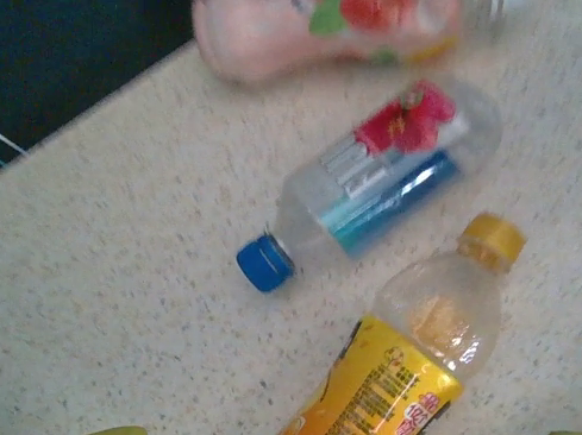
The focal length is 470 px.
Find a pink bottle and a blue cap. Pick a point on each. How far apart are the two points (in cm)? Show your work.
Pink bottle: at (251, 41), depth ≈ 29.3 cm
Blue cap: at (264, 264), depth ≈ 25.7 cm
Difference in the image plane ≈ 14.5 cm
Depth difference = 29.3 − 25.7 = 3.6 cm
Straight-line distance = √(difference in the image plane² + depth difference²) = √(14.5² + 3.6²) = 14.9 cm
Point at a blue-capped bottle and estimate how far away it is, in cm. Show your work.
Pixel: (431, 137)
Opposite edges: (246, 275), (488, 95)
Size in pixels = √((488 − 246)² + (275 − 95)²) = 302 px
True size ≈ 16.5 cm
Depth = focal length × true size / size in pixels = 470 × 16.5 / 302 = 25.7 cm
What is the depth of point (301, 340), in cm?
28.3
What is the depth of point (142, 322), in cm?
30.8
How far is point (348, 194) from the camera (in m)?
0.24
